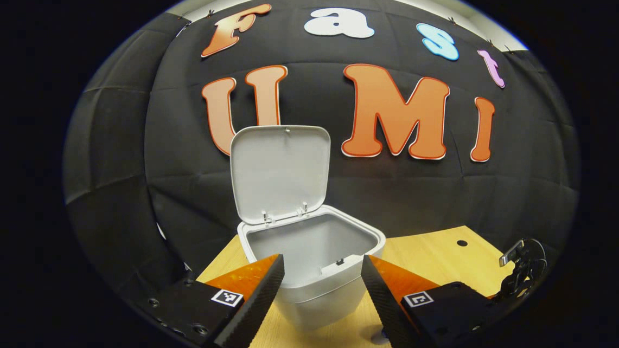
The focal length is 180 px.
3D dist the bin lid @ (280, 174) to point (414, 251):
23.0 inches
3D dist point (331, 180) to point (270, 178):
9.5 inches
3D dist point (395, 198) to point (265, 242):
17.4 inches
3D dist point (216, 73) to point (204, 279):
31.5 inches
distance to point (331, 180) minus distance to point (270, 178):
7.6 inches
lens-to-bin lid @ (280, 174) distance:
13.6 inches
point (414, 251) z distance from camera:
20.1 inches
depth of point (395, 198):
21.2 inches
